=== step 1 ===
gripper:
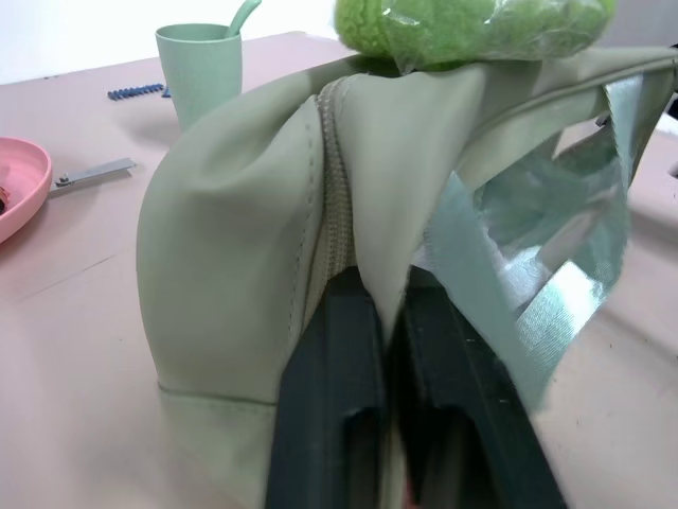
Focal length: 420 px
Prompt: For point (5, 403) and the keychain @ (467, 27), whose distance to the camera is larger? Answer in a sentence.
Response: Ranking point (5, 403) and the keychain @ (467, 27) by depth, the farther comes out as point (5, 403).

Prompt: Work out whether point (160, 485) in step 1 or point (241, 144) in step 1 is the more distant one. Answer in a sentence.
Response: Seen from the camera, of point (160, 485) in step 1 and point (241, 144) in step 1 the further one is point (160, 485) in step 1.

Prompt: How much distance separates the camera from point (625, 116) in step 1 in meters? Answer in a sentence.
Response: The distance between the lens and point (625, 116) in step 1 is 0.157 m.

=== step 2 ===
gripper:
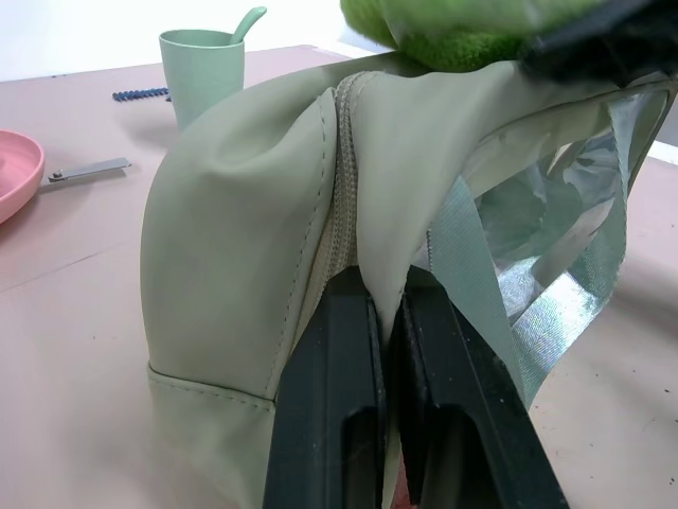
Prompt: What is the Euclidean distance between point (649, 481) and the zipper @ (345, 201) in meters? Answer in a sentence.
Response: A string stretched from point (649, 481) to the zipper @ (345, 201) would measure 0.209 m.

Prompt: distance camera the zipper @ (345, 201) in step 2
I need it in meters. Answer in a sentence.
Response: From the look of it, the zipper @ (345, 201) in step 2 is 0.097 m from the camera.

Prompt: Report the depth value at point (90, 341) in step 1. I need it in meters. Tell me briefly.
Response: The camera depth at point (90, 341) in step 1 is 0.222 m.

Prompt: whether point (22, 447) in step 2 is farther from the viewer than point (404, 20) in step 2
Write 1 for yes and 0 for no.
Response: 1

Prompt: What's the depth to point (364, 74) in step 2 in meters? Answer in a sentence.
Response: Point (364, 74) in step 2 has a depth from the camera of 0.102 m.

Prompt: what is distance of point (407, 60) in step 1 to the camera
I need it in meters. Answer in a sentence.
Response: The estimated depth of point (407, 60) in step 1 from the camera is 0.101 m.

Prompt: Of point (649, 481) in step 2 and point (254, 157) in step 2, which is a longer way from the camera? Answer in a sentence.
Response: Looking at point (649, 481) in step 2 and point (254, 157) in step 2, the one further back is point (649, 481) in step 2.

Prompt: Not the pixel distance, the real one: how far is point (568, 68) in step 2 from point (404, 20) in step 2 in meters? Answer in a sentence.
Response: The distance from point (568, 68) in step 2 to point (404, 20) in step 2 is 0.045 m.

